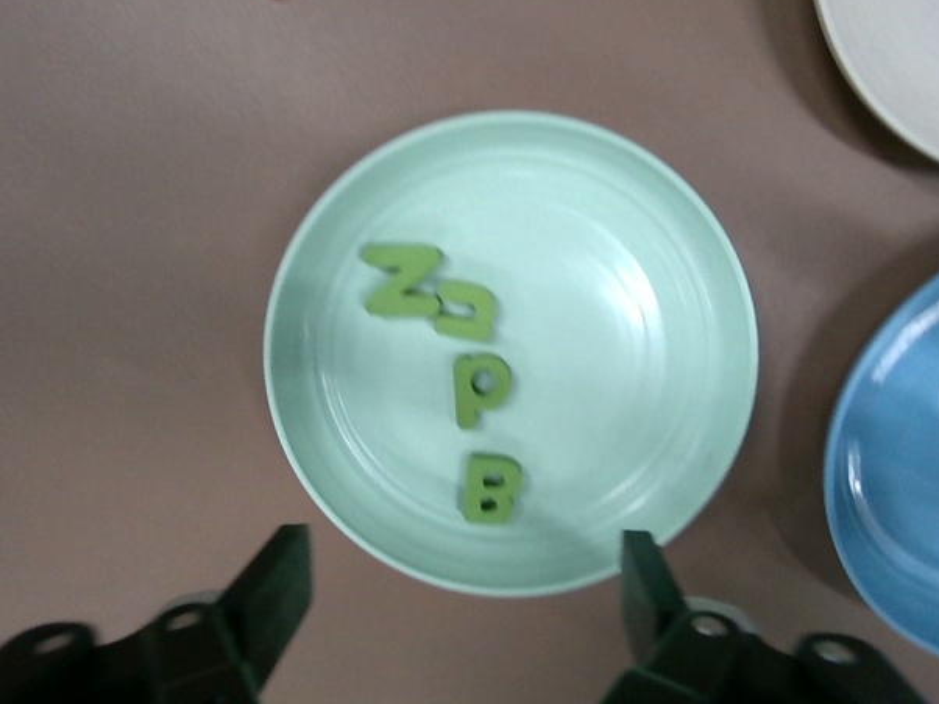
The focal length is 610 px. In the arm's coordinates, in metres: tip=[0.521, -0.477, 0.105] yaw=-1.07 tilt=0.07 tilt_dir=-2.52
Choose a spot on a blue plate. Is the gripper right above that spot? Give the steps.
Blue plate: at (913, 437)
Spot straight below the gripper: (478, 440)
Error right in the picture ≈ 0.191 m
Error up in the picture ≈ -0.002 m
Picture right, in the arm's axes = (cos(yaw), sin(yaw)) = (cos(-1.07), sin(-1.07)) = (0.480, -0.877)
Picture up, in the arm's axes = (-sin(yaw), cos(yaw)) = (0.877, 0.480)
Move = error right * picture right + error up * picture up = 0.191 * (0.480, -0.877) + (-0.002) * (0.877, 0.480) = (0.090, -0.168) m
New position = tip + move = (0.521, -0.477) + (0.090, -0.168) = (0.611, -0.645) m
Length of the move = sqrt(0.090^2 + (-0.168)^2) = 0.191 m
Lined up (within 0.02 m)? 0.191 >= 0.02, so no
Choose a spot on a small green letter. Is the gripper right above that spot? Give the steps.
Small green letter: at (493, 481)
Spot straight below the gripper: (478, 440)
Error right in the picture ≈ 0.007 m
Error up in the picture ≈ -0.019 m
Picture right, in the arm's axes = (cos(yaw), sin(yaw)) = (cos(-1.07), sin(-1.07)) = (0.480, -0.877)
Picture up, in the arm's axes = (-sin(yaw), cos(yaw)) = (0.877, 0.480)
Move = error right * picture right + error up * picture up = 0.007 * (0.480, -0.877) + (-0.019) * (0.877, 0.480) = (-0.013, -0.015) m
New position = tip + move = (0.521, -0.477) + (-0.013, -0.015) = (0.508, -0.492) m
Length of the move = sqrt((-0.013)^2 + (-0.015)^2) = 0.01985 m
Lined up (within 0.02 m)? 0.01985 < 0.02, so yes
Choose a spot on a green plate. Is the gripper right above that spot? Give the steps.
Green plate: at (626, 337)
Spot straight below the gripper: (478, 440)
Error right in the picture ≈ 0.064 m
Error up in the picture ≈ 0.045 m
Picture right, in the arm's axes = (cos(yaw), sin(yaw)) = (cos(-1.07), sin(-1.07)) = (0.480, -0.877)
Picture up, in the arm's axes = (-sin(yaw), cos(yaw)) = (0.877, 0.480)
Move = error right * picture right + error up * picture up = 0.064 * (0.480, -0.877) + 0.045 * (0.877, 0.480) = (0.070, -0.035) m
New position = tip + move = (0.521, -0.477) + (0.070, -0.035) = (0.591, -0.512) m
Length of the move = sqrt(0.070^2 + (-0.035)^2) = 0.078 m
Lined up (within 0.02 m)? 0.078 >= 0.02, so no
